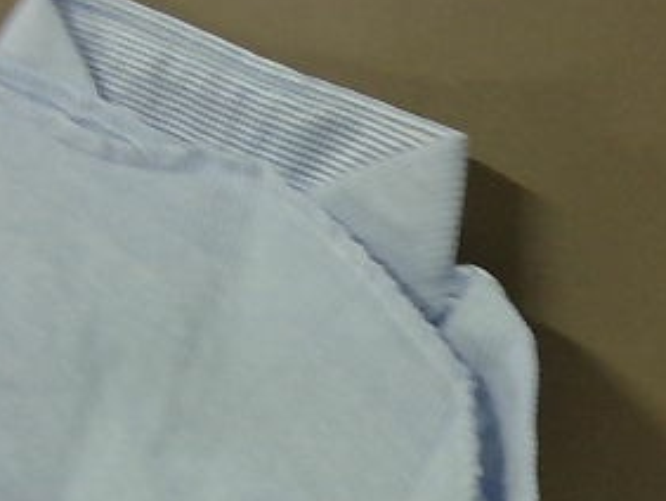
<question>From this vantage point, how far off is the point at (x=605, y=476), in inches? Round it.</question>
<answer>The depth is 12 in.</answer>
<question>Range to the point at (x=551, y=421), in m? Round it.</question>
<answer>About 0.31 m from the camera.</answer>
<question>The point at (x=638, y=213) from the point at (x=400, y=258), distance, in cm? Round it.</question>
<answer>About 7 cm.</answer>
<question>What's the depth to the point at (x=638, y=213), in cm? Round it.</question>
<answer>It's about 30 cm away.</answer>
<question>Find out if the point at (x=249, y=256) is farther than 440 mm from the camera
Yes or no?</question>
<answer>no</answer>
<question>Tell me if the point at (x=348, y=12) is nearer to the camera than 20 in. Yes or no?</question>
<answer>yes</answer>
